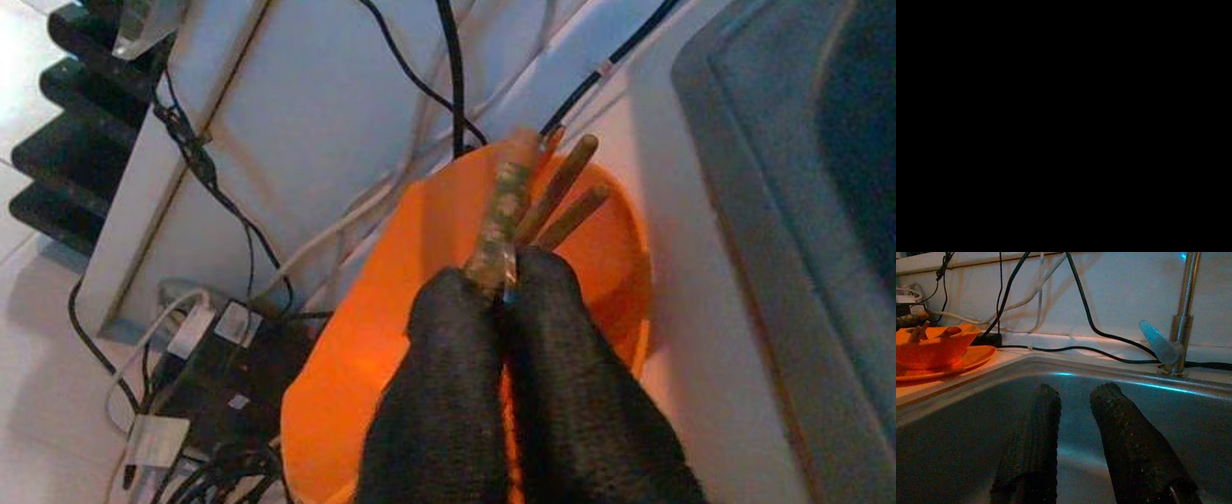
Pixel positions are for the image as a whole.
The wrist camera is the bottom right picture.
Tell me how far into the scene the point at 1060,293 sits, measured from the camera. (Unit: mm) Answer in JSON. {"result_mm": 413}
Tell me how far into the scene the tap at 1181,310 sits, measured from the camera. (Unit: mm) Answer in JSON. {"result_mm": 277}
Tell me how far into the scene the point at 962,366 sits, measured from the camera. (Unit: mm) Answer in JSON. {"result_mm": 341}
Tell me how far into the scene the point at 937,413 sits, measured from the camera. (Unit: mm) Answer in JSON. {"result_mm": 240}
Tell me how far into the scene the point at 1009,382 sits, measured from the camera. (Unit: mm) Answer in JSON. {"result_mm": 320}
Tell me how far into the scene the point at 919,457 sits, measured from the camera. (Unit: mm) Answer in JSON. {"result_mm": 222}
